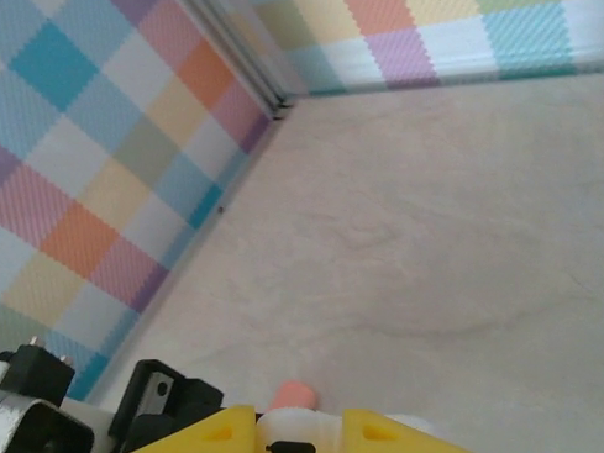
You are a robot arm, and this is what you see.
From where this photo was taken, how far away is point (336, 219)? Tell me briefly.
The camera is separated from point (336, 219) by 62.4 cm.
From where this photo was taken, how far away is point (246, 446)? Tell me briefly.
The camera is separated from point (246, 446) by 7.3 cm.
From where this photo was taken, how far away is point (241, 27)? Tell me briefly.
The camera is separated from point (241, 27) by 83.1 cm.
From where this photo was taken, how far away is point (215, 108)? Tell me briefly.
The camera is separated from point (215, 108) by 86.5 cm.
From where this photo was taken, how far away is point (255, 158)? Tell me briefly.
The camera is separated from point (255, 158) by 85.1 cm.
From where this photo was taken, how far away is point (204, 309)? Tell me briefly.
The camera is separated from point (204, 309) by 65.8 cm.
